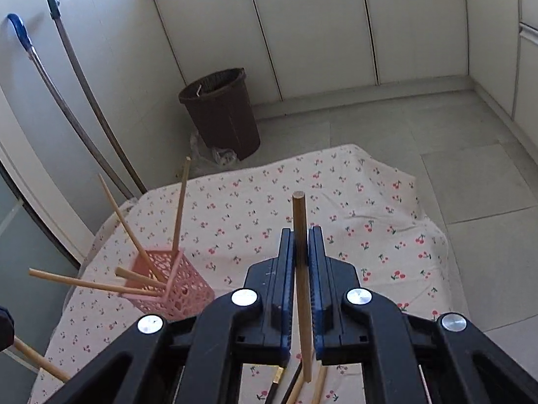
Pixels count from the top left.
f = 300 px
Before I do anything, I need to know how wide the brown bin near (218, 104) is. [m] 0.216 meters
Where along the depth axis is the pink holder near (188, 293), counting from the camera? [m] 0.324 meters
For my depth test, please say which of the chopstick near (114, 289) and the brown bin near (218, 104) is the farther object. the brown bin
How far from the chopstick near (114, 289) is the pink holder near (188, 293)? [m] 0.092 meters
